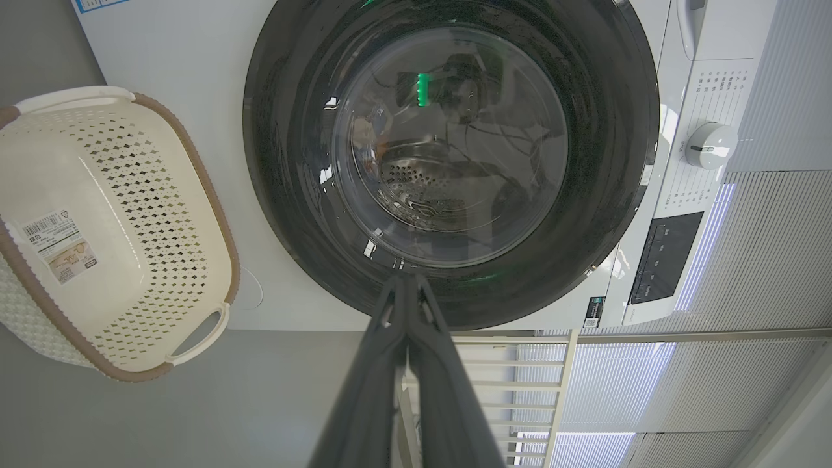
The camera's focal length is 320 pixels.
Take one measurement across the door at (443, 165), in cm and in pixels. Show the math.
Real span ≈ 43.7 cm
Opposite edges: (248, 165), (643, 165)
Apparent span = 643 - 248 = 395 px
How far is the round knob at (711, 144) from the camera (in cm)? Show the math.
Real span ≈ 5.1 cm
Opposite edges: (704, 168), (718, 123)
Apparent span = sqrt((718 - 704)^2 + (168 - 123)^2) = 47 px
Distance from the camera = focal length * real span / apparent span = 320 * 5.1 / 47 = 34.7 cm
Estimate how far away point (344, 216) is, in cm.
41.3
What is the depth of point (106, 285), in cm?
39.2
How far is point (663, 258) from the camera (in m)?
0.426
